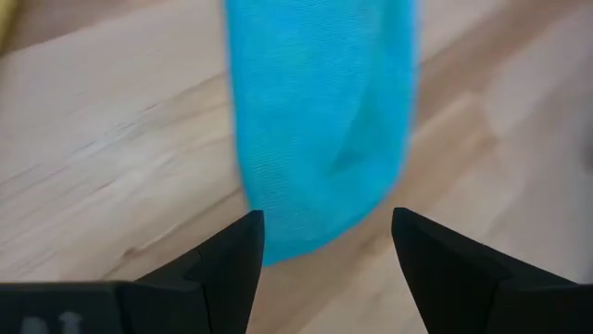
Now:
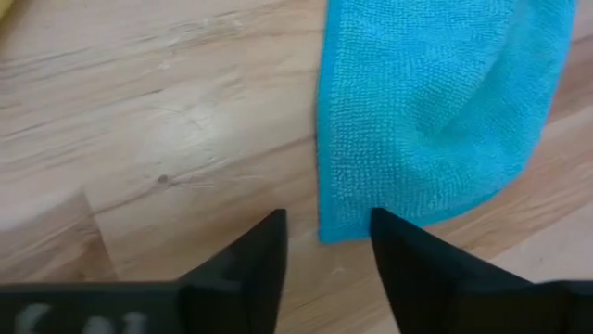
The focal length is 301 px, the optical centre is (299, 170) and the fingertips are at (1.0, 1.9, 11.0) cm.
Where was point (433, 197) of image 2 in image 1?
[336, 211]
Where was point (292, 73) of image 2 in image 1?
[213, 142]
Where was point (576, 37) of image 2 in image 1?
[428, 56]
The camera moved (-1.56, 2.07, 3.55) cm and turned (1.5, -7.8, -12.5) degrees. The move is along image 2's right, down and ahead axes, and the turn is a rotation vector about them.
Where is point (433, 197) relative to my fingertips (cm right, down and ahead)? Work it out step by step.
Match in image 1: (336, 211)
Lens distortion: small
Without the rotation = (336, 211) rotated by (-1.5, 7.8, 12.5) degrees = (367, 232)
Parallax in x = 367 − 433 = -66 px
Pixels from centre = 367 − 299 = 68 px
Depth = (focal length × move right − pixels from centre × move ahead) ÷ parallax = (301 × (-1.56) − 68 × 3.55) ÷ (-66) = (-469.56 − 241.4) ÷ (-66) = -710.96 ÷ (-66) = 10.8 cm
Right of the camera = (x − centre x) × depth ÷ focal length = (433 − 299) × 10.8 ÷ 301 = 4.8 cm
Down from the camera = (y − centre y) × depth ÷ focal length = (197 − 170) × 10.8 ÷ 301 = 1.0 cm
From the fingertips = (right, down, depth) − fingertips = (4.8, 1.0, 10.8) − (1.0, 1.9, 11.0) = (3.8, -0.9, -0.2) cm
Between the fingers? maybe
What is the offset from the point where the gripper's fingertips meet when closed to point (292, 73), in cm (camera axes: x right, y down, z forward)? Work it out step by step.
Match in image 1: (213, 142)
Lens distortion: small
Without the rotation = (213, 142) rotated by (-1.5, 7.8, 12.5) degrees = (263, 138)
Parallax in y = 138 − 73 = 65 px
Pixels from centre = 138 − 170 = -32 px
Depth = (focal length × move down − pixels from centre × move ahead) ÷ parallax = (301 × 2.07 − (-32) × 3.55) ÷ 65 = (623.07 − (-113.6)) ÷ 65 = 736.67 ÷ 65 = 11.3 cm
Right of the camera = (x − centre x) × depth ÷ focal length = (292 − 299) × 11.3 ÷ 301 = -0.3 cm
Down from the camera = (y − centre y) × depth ÷ focal length = (73 − 170) × 11.3 ÷ 301 = -3.6 cm
From the fingertips = (right, down, depth) − fingertips = (-0.3, -3.6, 11.3) − (1.0, 1.9, 11.0) = (-1.3, -5.5, 0.3) cm
Between the fingers? no
